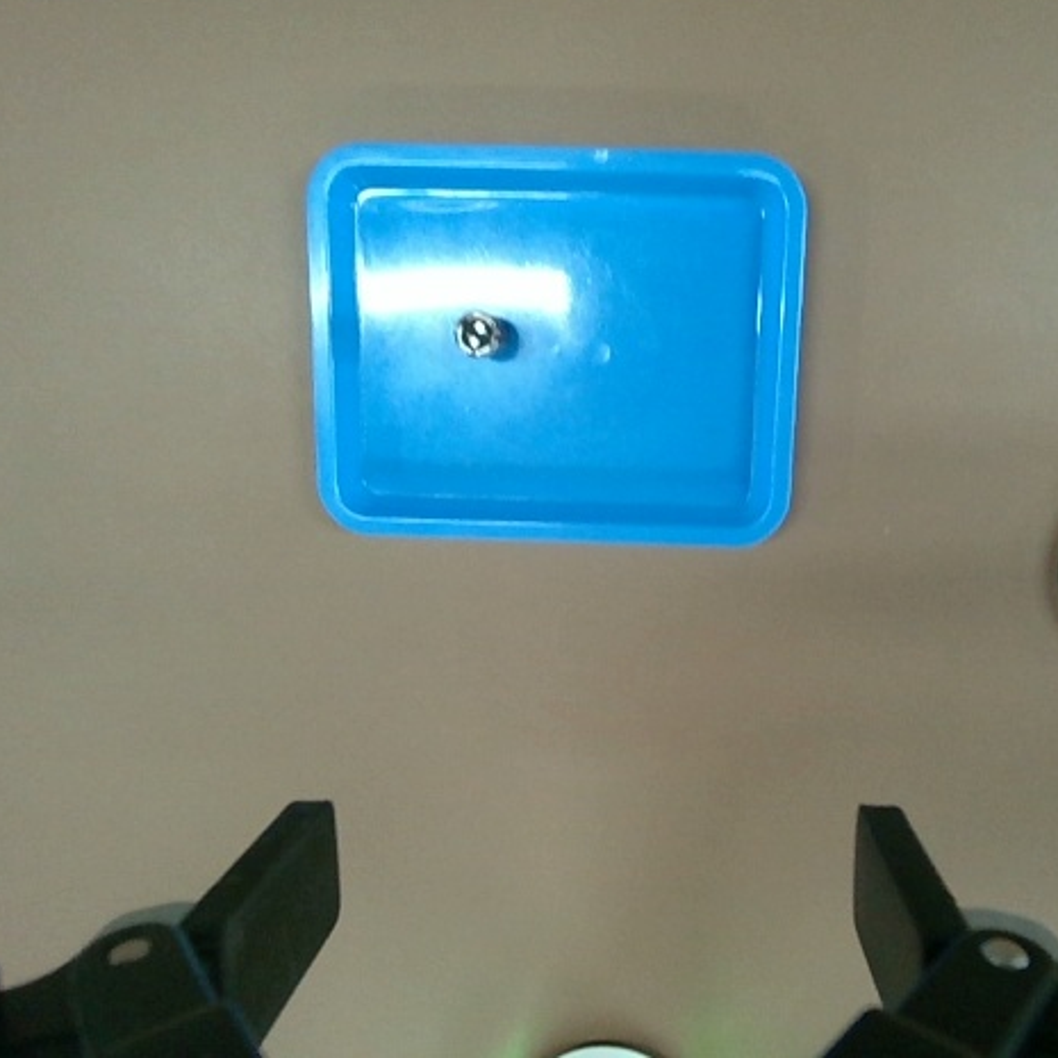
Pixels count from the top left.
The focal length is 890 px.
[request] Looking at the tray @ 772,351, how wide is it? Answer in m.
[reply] Best guess: 0.331 meters.
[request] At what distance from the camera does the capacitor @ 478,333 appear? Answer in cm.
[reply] Maybe 58.1 centimeters.
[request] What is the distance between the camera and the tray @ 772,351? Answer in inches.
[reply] 24.1 inches from the camera.
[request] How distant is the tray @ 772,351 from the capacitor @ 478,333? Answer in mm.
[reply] About 200 millimeters apart.
